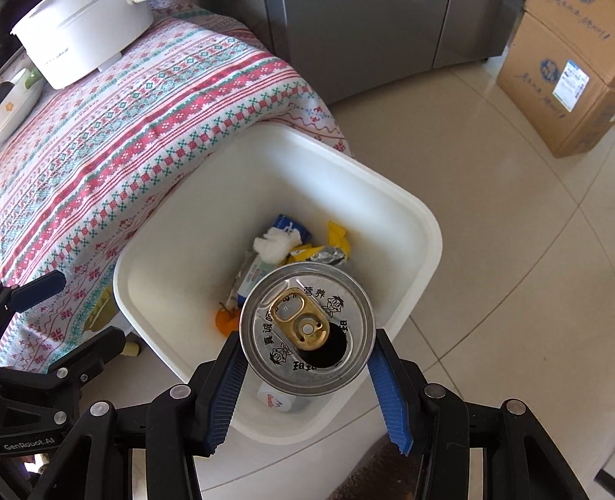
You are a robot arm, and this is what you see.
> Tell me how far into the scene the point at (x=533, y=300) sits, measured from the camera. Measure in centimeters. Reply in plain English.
Maybe 44.3 cm.
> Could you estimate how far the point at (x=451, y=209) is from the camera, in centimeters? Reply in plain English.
I'd say 51.0 cm.
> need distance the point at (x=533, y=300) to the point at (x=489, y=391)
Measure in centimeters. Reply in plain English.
It comes to 20.5 cm.
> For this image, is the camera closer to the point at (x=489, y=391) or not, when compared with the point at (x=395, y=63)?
yes
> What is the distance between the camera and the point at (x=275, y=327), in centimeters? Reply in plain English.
I'd say 8.7 cm.
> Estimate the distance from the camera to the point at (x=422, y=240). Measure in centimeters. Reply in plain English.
Maybe 22.4 cm.
